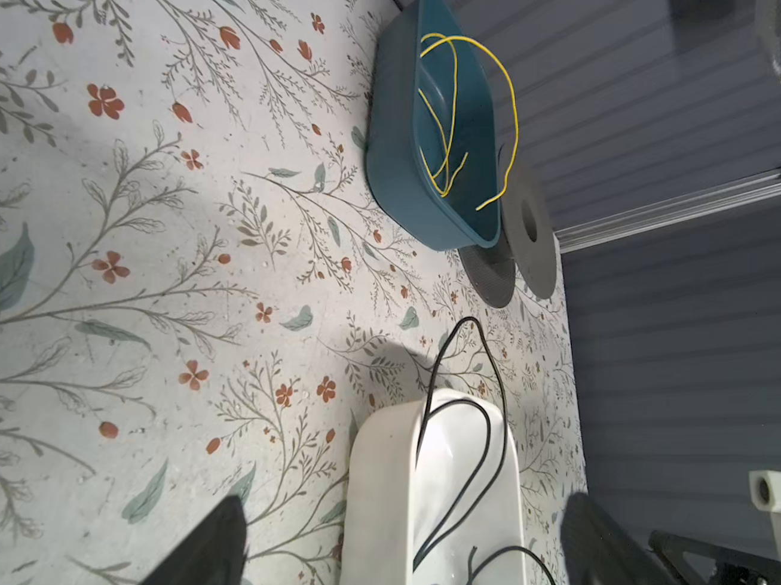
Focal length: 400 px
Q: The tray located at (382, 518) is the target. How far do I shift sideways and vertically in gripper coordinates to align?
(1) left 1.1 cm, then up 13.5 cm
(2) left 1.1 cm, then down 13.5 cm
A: 2
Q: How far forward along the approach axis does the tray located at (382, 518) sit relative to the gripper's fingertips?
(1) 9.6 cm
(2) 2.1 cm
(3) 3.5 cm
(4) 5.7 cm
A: 1
